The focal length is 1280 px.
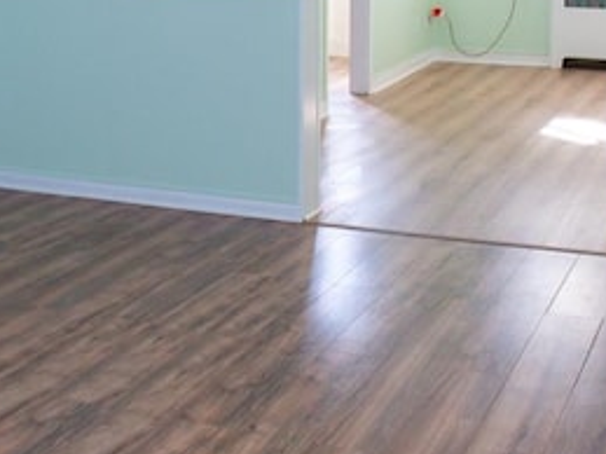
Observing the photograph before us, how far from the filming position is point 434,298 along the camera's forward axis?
4563mm

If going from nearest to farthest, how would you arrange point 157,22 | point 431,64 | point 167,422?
point 167,422, point 157,22, point 431,64

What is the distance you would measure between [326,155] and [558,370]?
302 cm

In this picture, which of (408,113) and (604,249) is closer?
(604,249)

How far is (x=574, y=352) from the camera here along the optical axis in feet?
13.4

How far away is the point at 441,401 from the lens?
3704 millimetres

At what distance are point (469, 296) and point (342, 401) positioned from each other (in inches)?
41.6

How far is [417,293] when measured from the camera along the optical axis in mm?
4607

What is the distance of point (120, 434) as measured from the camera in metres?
3.44

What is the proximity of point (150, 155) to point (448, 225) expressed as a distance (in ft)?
4.43

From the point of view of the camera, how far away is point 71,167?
5931 mm

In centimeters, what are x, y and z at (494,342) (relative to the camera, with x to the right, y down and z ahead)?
(60, 36, 416)

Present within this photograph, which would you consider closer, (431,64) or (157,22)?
(157,22)

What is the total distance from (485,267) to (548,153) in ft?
6.81

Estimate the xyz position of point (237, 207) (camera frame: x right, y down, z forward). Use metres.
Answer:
(-0.29, -0.09, 5.64)

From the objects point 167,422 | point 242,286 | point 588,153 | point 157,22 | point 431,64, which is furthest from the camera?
point 431,64

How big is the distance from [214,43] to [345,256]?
45.6 inches

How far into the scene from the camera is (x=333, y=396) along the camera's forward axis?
3.71 metres

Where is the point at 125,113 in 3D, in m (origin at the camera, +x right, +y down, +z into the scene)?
(-0.80, -0.51, 5.76)

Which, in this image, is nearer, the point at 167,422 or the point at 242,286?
the point at 167,422

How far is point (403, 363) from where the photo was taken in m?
3.97

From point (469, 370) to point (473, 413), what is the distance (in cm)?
31

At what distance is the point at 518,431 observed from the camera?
11.6 ft
